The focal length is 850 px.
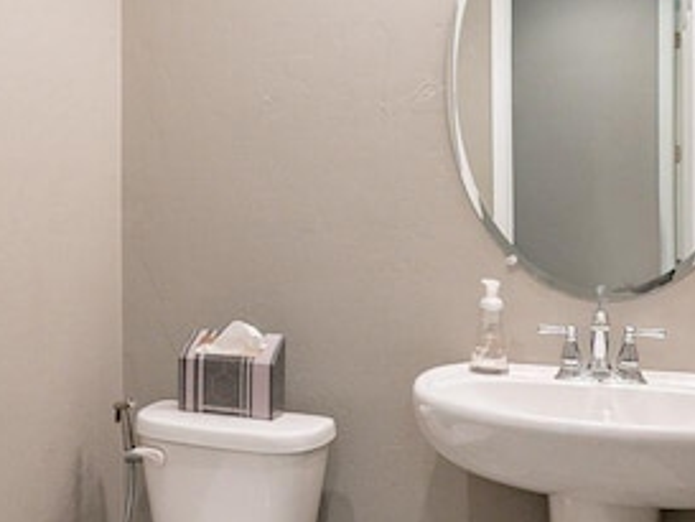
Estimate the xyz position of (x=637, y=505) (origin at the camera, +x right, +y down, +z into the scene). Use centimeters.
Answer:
(44, 38, 142)

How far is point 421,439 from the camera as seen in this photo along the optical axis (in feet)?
6.39

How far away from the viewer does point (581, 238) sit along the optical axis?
73.2 inches

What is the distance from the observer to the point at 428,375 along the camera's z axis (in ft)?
5.62

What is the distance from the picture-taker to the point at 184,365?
1.88 meters

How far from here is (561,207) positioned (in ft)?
6.13

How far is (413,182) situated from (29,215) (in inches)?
33.6

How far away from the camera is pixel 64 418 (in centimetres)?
191

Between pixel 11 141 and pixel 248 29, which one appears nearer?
pixel 11 141

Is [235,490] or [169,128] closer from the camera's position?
[235,490]

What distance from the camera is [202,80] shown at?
207cm

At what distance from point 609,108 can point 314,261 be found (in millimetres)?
692

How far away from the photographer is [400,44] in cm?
193

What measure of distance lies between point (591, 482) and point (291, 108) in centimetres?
106

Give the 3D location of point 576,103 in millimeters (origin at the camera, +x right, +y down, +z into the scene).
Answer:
(457, -327, 1864)

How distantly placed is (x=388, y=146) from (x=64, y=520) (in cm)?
115

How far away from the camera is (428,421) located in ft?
5.00

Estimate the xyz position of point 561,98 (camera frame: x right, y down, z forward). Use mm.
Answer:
(430, -340, 1874)

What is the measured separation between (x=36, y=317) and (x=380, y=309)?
2.54 ft

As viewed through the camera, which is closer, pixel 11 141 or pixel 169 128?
pixel 11 141

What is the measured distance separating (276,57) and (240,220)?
15.6 inches
